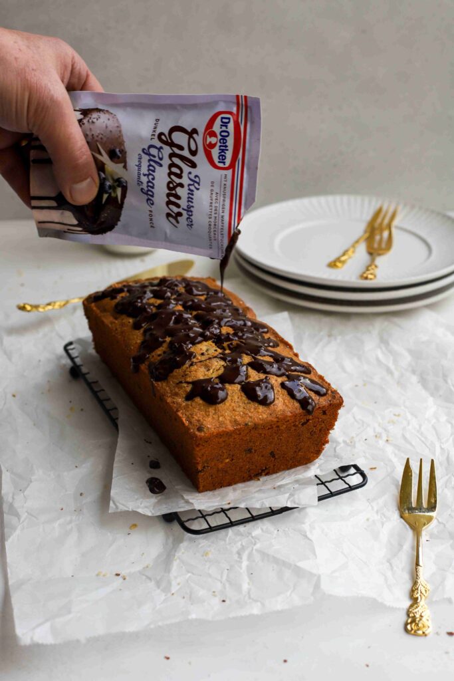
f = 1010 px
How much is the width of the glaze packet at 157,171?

9.8 cm

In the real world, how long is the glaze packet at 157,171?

14.5 cm

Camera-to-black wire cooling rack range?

62.9 cm

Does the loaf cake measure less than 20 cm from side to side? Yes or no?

yes

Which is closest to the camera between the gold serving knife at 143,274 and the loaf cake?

the loaf cake

